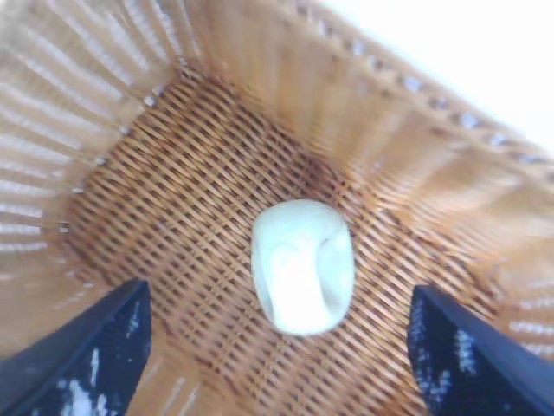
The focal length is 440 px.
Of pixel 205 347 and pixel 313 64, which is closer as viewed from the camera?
pixel 313 64

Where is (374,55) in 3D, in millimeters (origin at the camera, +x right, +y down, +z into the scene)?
(32, -48, 149)

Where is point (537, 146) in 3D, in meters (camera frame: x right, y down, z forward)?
(0.082, -0.016, 0.143)

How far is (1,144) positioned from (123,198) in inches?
2.25

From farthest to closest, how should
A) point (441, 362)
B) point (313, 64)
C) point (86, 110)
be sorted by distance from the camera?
point (86, 110) → point (313, 64) → point (441, 362)

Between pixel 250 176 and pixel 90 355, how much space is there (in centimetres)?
14.1

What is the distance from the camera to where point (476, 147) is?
0.148 m

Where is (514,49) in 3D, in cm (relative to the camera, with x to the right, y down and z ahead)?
(12.3, -7.8, 23.5)

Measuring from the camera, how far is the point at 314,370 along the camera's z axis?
205mm

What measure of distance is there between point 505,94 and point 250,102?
0.131 metres

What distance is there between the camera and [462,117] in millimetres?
144

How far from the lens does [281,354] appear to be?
206 millimetres

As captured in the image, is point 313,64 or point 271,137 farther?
point 271,137

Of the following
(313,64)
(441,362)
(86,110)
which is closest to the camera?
(441,362)

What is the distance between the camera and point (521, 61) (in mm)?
234

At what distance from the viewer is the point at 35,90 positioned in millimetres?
175

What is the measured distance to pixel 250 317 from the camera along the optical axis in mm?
209

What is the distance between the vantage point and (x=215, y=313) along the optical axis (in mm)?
209

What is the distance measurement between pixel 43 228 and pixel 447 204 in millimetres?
185

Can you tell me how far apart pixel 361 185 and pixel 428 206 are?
34mm

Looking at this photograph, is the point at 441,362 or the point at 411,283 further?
the point at 411,283

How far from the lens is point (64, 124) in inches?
7.68

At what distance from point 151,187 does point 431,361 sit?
0.512ft
